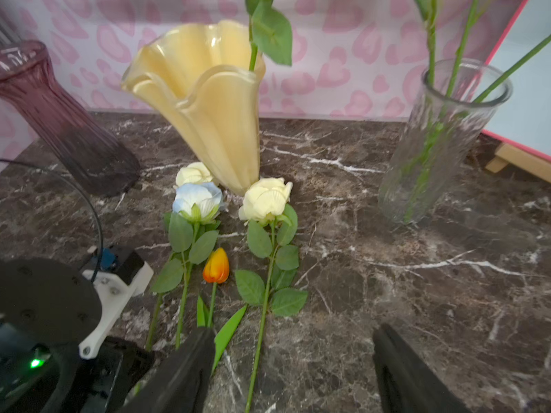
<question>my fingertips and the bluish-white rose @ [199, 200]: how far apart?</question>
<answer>29.1 cm</answer>
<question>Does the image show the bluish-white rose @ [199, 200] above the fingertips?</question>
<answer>Yes</answer>
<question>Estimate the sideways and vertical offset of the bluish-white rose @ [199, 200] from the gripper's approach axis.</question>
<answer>Left: 13.7 cm / down: 5.8 cm</answer>
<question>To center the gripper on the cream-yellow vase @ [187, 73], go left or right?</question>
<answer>Left</answer>
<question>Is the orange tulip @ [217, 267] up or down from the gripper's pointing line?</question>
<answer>Down</answer>
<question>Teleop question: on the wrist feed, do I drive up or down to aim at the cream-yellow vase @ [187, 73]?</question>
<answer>Up</answer>
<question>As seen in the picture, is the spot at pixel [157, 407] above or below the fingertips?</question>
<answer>Below</answer>
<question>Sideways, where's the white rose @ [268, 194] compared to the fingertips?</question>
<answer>Left: 3.5 cm</answer>
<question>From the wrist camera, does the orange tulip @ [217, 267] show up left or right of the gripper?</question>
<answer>Left</answer>
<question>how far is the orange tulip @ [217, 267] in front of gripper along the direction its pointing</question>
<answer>18.7 cm</answer>
